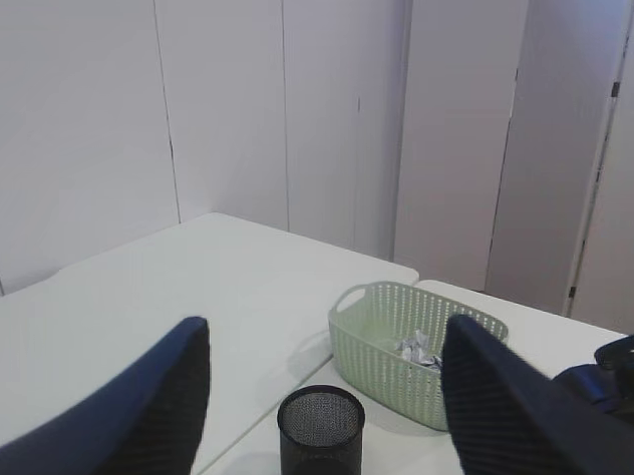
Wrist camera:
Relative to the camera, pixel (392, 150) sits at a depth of 2.1 m.
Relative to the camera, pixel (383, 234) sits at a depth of 2.2 m.
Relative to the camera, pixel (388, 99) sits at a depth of 2.0 m.
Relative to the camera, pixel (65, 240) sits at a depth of 1.0 m.
